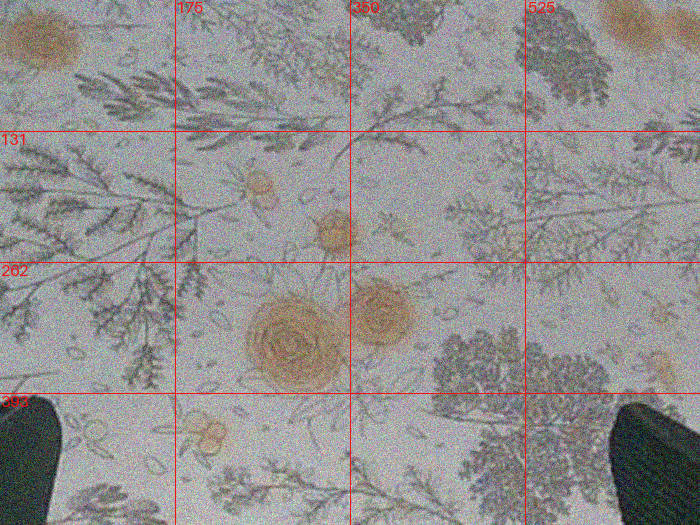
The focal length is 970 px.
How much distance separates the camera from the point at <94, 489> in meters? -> roughly 0.328 metres
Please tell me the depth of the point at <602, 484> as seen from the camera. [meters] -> roughly 0.408 metres
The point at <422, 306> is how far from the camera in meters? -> roughly 0.410 metres
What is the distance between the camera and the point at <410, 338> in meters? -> roughly 0.401 metres
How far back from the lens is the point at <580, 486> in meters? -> roughly 0.403 metres
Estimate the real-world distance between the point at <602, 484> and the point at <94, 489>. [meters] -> roughly 0.211 metres
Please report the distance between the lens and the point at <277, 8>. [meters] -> roughly 0.447 metres
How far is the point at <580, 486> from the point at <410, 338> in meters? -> roughly 0.095 metres
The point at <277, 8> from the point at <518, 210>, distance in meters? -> roughly 0.145 metres
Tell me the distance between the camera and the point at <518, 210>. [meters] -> roughly 0.452 metres
